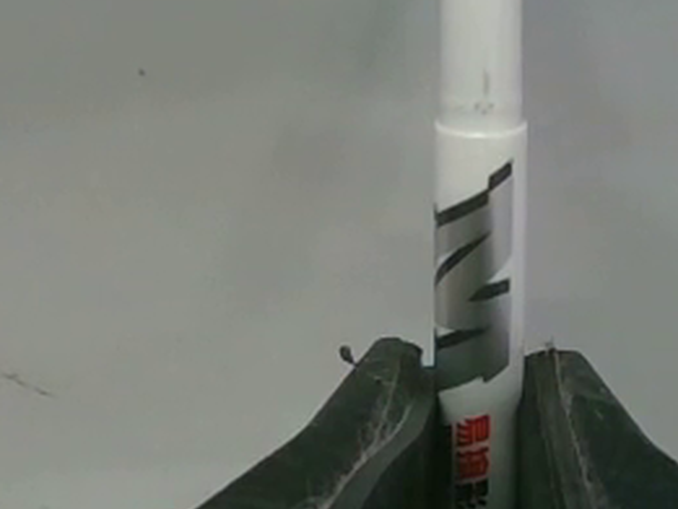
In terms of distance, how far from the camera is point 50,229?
0.539 ft

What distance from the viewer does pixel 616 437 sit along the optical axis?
10.2 centimetres

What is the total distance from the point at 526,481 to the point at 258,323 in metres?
0.075

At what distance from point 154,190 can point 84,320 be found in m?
0.037

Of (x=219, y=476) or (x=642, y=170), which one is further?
(x=219, y=476)

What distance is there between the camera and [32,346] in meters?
0.191

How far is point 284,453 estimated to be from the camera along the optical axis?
0.102 meters

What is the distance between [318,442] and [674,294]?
98mm

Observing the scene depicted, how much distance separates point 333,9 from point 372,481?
2.31 inches

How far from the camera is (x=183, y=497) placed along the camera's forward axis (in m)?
0.249

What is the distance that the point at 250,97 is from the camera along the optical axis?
141 millimetres

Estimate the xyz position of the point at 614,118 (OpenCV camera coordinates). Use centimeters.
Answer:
(3.7, -1.8, 14.5)

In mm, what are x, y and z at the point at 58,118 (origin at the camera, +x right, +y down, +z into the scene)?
(-34, -17, 144)

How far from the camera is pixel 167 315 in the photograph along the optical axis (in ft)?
0.608

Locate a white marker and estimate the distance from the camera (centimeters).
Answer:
(476, 188), 11.5 centimeters

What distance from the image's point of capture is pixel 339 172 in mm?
154
